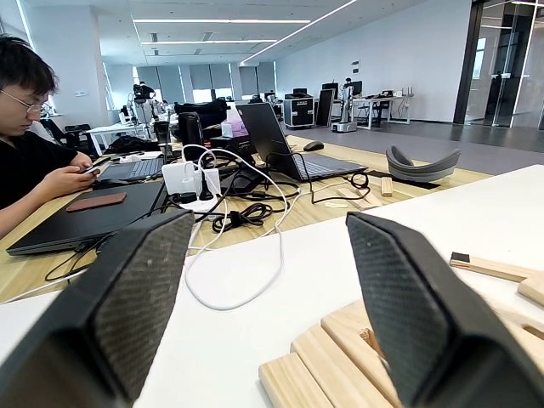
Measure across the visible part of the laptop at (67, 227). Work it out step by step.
True span ≈ 37.8 cm
Opposite edges: (16, 255), (158, 181)
Apparent span = √((158 − 16)² + (255 − 181)²) = 160 px
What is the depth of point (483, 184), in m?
0.623
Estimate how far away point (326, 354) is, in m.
0.222
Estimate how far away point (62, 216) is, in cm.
58.9
